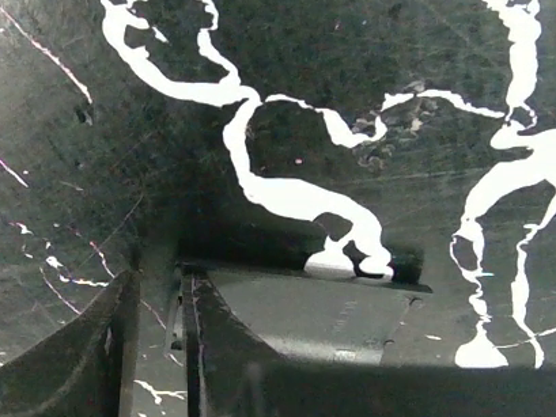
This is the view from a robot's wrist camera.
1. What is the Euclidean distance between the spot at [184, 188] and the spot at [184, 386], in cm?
around 9.4cm
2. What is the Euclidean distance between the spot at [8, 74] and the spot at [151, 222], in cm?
around 4.7cm
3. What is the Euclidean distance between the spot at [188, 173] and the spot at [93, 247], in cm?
around 3.6cm
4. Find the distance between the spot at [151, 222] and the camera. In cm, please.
around 13.5cm
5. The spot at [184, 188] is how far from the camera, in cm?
around 12.7cm
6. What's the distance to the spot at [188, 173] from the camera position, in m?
around 0.124m
